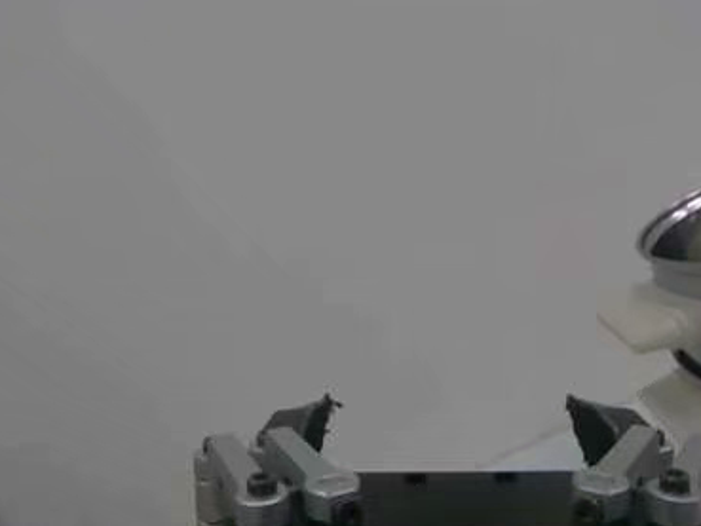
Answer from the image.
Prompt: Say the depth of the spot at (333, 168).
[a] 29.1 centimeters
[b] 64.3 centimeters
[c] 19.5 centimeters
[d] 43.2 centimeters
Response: b

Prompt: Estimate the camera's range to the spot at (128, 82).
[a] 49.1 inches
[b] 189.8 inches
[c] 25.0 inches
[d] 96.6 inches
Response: c

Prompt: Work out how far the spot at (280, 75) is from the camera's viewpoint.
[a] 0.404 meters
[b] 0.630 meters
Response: b

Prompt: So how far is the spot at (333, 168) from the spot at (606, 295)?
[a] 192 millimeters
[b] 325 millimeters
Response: b

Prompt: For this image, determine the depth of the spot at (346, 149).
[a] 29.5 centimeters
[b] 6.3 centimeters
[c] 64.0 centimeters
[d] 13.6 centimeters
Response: c

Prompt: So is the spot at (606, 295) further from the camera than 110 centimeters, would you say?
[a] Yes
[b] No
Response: b

